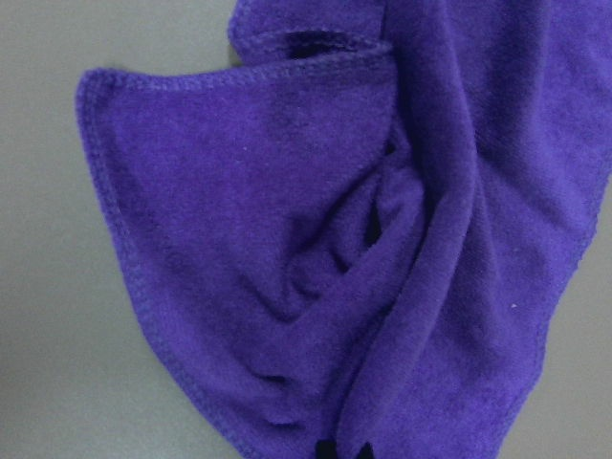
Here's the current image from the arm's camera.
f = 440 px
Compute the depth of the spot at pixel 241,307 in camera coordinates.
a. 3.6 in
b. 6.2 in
b

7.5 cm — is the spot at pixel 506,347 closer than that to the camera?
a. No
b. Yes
a

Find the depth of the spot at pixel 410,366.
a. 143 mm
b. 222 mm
a

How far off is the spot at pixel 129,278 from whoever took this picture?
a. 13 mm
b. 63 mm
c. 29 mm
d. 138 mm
d

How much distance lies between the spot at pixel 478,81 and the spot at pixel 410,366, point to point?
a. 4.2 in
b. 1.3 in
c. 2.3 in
a

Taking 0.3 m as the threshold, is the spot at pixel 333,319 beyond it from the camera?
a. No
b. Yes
a

